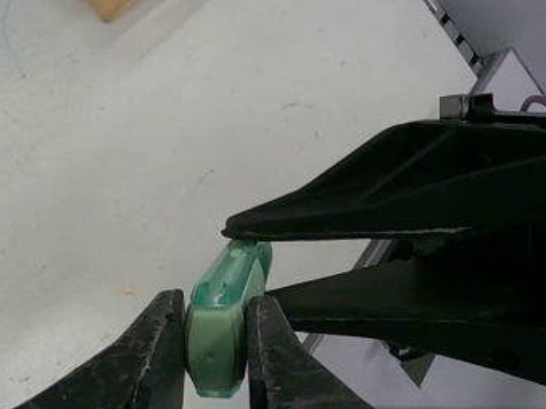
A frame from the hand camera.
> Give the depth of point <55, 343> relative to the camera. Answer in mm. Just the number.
411
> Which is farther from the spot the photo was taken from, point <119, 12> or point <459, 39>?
point <459, 39>
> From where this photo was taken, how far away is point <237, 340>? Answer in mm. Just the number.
135
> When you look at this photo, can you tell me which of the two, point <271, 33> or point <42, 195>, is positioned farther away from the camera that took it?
point <271, 33>
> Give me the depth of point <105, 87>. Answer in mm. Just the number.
464
